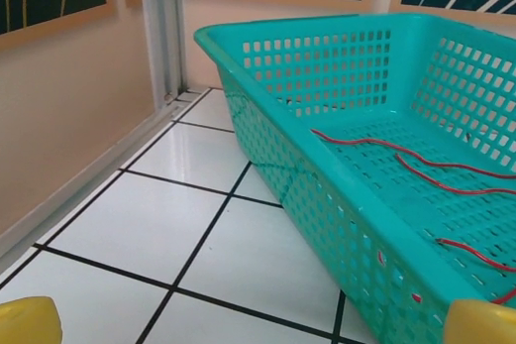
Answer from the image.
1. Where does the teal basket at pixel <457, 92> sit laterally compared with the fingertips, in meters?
0.203 meters right.
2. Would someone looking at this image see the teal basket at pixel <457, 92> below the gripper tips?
No.
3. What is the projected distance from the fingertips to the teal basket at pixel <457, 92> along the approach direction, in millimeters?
311 millimeters along the approach axis.
